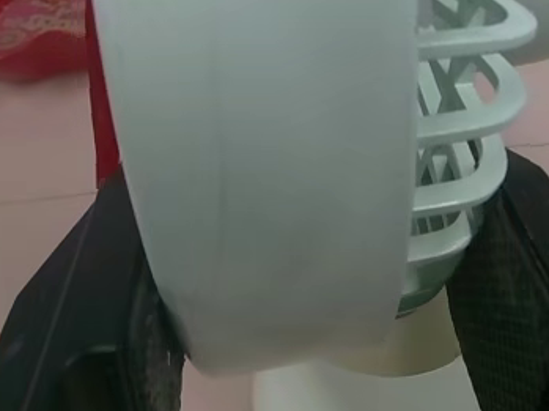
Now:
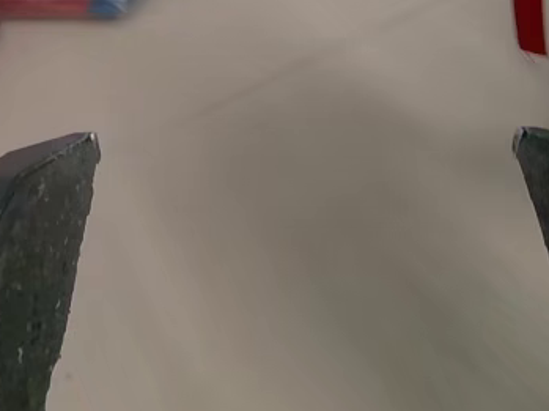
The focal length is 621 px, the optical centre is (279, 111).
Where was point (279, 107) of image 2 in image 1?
hidden
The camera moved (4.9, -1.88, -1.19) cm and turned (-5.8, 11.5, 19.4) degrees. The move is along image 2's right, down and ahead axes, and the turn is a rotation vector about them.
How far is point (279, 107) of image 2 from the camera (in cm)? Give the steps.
Same point in image 1: hidden, so can't triangulate
Depth by eye ≈ 32.2 cm
